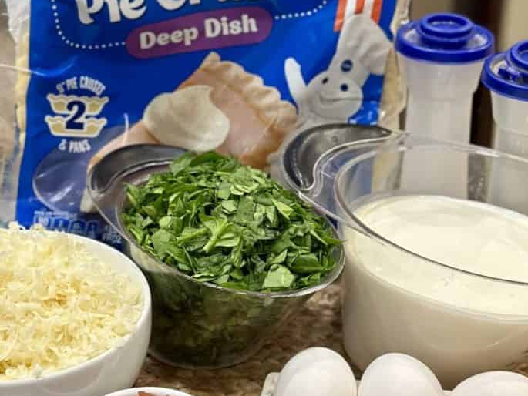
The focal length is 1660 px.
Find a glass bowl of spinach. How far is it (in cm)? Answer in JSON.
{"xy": [224, 256], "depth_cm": 86.0}
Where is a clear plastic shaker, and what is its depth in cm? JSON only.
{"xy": [440, 92], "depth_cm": 94.7}
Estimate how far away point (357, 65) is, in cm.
100.7
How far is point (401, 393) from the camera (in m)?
0.807
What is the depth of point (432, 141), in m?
0.944
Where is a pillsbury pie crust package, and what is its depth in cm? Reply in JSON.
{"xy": [140, 22], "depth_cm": 96.9}
